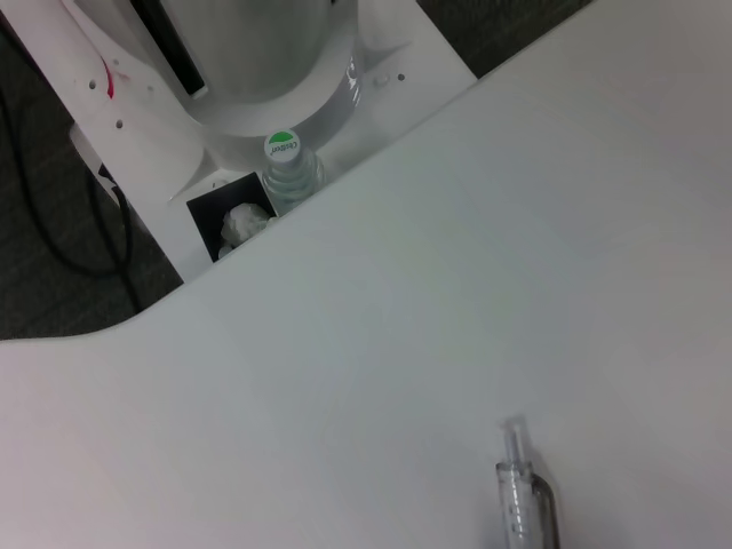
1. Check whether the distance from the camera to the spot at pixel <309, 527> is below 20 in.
yep
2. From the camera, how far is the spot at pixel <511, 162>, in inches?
9.1 in
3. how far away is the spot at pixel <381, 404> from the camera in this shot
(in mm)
218 mm
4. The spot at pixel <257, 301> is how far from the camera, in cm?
22.4 cm
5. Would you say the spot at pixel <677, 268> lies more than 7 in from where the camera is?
yep
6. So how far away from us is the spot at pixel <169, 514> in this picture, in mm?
212 mm
